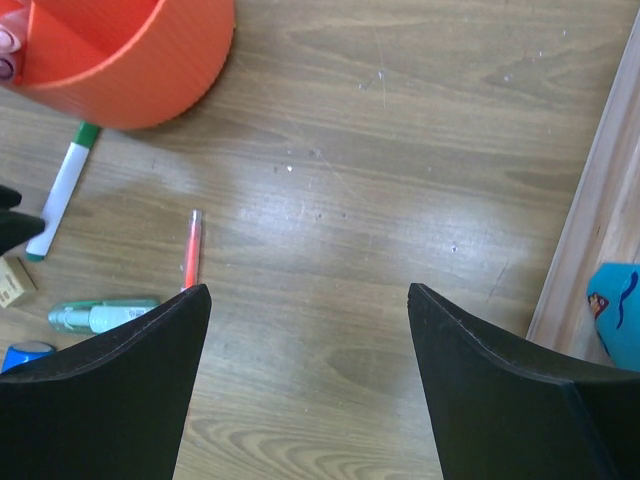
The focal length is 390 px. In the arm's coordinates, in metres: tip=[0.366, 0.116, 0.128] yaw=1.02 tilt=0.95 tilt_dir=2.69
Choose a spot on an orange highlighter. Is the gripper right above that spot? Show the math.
Orange highlighter: pixel (192, 252)
Going straight down, the gripper lands at: (338, 283)
Offset right in the image ≈ -0.100 m
Offset up in the image ≈ 0.022 m
Image right, in the arm's axes = (cos(yaw), sin(yaw)) = (cos(1.02), sin(1.02)) = (0.523, 0.852)
Image up, in the arm's axes = (-sin(yaw), cos(yaw)) = (-0.852, 0.523)
Move = offset right × image right + offset up × image up = -0.100 × (0.523, 0.852) + 0.022 × (-0.852, 0.523) = (-0.071, -0.074) m
New position = tip + move = (0.366, 0.116) + (-0.071, -0.074) = (0.295, 0.042) m
Distance to move = √((-0.071)² + (-0.074)²) = 0.103 m
Lined up (within 0.02 m)? 0.103 ≥ 0.02, so no
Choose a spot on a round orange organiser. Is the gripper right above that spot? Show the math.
Round orange organiser: pixel (116, 64)
Going straight down, the gripper lands at: (338, 283)
Offset right in the image ≈ -0.095 m
Offset up in the image ≈ 0.109 m
Image right, in the arm's axes = (cos(yaw), sin(yaw)) = (cos(1.02), sin(1.02)) = (0.523, 0.852)
Image up, in the arm's axes = (-sin(yaw), cos(yaw)) = (-0.852, 0.523)
Move = offset right × image right + offset up × image up = -0.095 × (0.523, 0.852) + 0.109 × (-0.852, 0.523) = (-0.143, -0.024) m
New position = tip + move = (0.366, 0.116) + (-0.143, -0.024) = (0.223, 0.092) m
Distance to move = √((-0.143)² + (-0.024)²) = 0.145 m
Lined up (within 0.02 m)? 0.145 ≥ 0.02, so no
